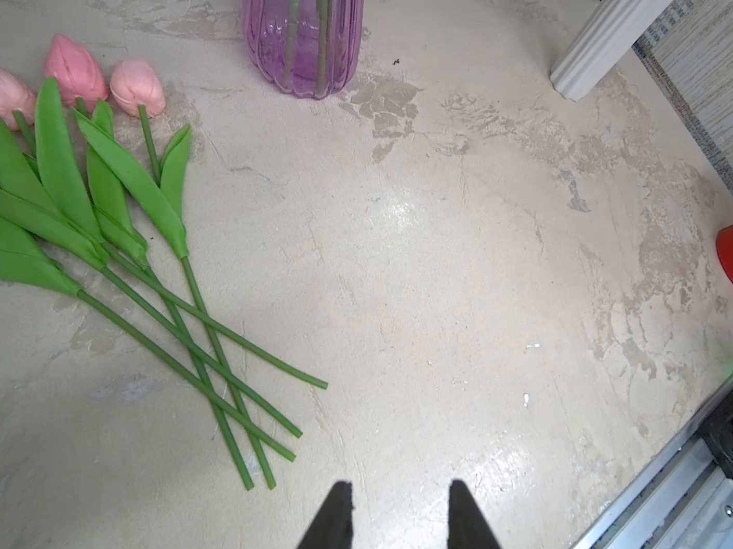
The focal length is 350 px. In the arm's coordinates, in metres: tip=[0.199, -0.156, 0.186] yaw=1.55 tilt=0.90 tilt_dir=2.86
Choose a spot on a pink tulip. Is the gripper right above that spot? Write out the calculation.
Pink tulip: pixel (71, 63)
Where the gripper would land: (331, 471)
Gap right in the picture ≈ -0.205 m
Gap up in the picture ≈ 0.252 m
Picture right, in the arm's axes = (cos(yaw), sin(yaw)) = (cos(1.55), sin(1.55)) = (0.021, 1.000)
Picture up, in the arm's axes = (-sin(yaw), cos(yaw)) = (-1.000, 0.021)
Move = gap right × picture right + gap up × picture up = -0.205 × (0.021, 1.000) + 0.252 × (-1.000, 0.021) = (-0.256, -0.200) m
New position = tip + move = (0.199, -0.156) + (-0.256, -0.200) = (-0.057, -0.356) m
Distance to move = √((-0.256)² + (-0.200)²) = 0.325 m
Lined up (within 0.02 m)? 0.325 ≥ 0.02, so no
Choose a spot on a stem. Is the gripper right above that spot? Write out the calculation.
Stem: pixel (85, 297)
Where the gripper would land: (331, 471)
Gap right in the picture ≈ -0.168 m
Gap up in the picture ≈ 0.101 m
Picture right, in the arm's axes = (cos(yaw), sin(yaw)) = (cos(1.55), sin(1.55)) = (0.021, 1.000)
Picture up, in the arm's axes = (-sin(yaw), cos(yaw)) = (-1.000, 0.021)
Move = gap right × picture right + gap up × picture up = -0.168 × (0.021, 1.000) + 0.101 × (-1.000, 0.021) = (-0.105, -0.166) m
New position = tip + move = (0.199, -0.156) + (-0.105, -0.166) = (0.094, -0.322) m
Distance to move = √((-0.105)² + (-0.166)²) = 0.196 m
Lined up (within 0.02 m)? 0.196 ≥ 0.02, so no
